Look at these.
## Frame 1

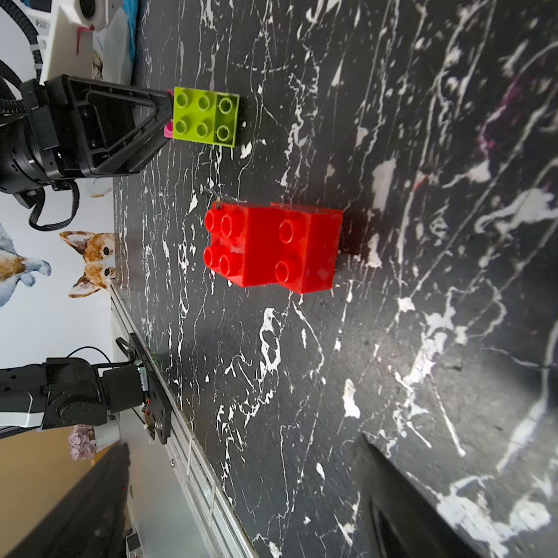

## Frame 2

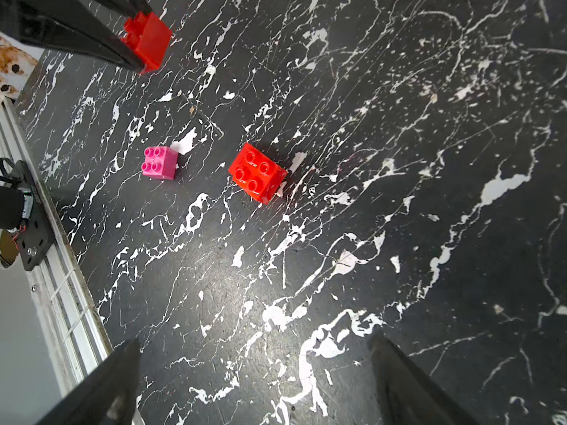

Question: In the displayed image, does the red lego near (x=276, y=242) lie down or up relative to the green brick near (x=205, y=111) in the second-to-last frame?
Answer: down

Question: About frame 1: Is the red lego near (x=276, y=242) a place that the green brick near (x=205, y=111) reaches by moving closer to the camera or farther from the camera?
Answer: closer

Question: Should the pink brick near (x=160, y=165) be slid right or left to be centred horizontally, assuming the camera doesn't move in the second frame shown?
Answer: right

